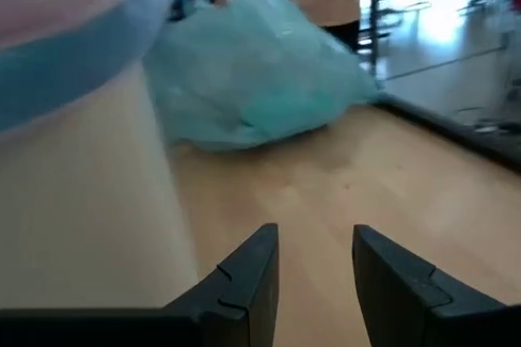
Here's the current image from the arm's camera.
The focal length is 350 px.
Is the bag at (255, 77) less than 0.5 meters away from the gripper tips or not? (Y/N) Y.
